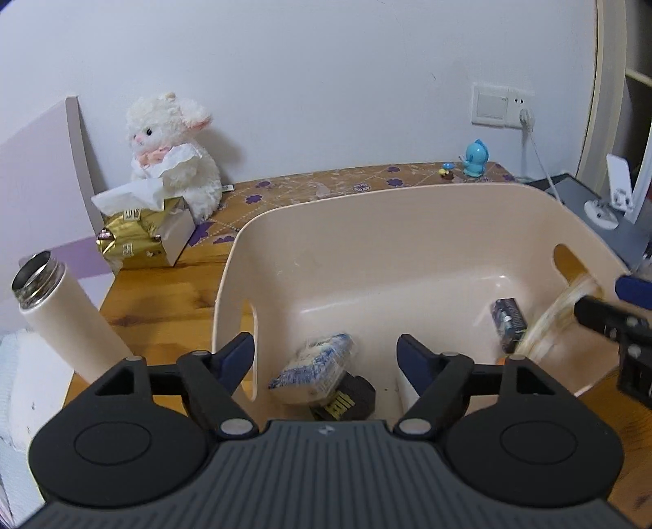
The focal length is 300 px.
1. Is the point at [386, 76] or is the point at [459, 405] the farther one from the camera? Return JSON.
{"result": "point at [386, 76]"}
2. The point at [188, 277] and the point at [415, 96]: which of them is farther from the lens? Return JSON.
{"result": "point at [415, 96]"}
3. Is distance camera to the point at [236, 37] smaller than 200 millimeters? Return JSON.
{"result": false}
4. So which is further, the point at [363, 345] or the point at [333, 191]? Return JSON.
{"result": "point at [333, 191]"}
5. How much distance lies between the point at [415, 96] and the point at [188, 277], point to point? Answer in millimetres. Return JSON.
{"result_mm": 493}
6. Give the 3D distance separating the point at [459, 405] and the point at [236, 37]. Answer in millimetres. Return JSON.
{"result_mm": 553}
